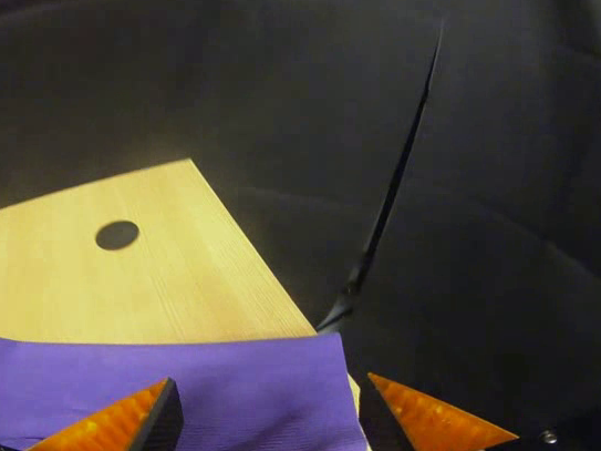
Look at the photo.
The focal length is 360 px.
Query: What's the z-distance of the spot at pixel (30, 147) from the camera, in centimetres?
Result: Depth: 35.1 centimetres.
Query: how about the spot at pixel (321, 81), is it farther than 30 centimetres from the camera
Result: yes
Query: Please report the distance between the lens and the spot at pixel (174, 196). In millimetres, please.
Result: That's 452 millimetres.
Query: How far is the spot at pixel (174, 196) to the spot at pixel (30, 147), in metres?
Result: roughly 0.217 metres
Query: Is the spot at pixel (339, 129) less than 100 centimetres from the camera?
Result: yes
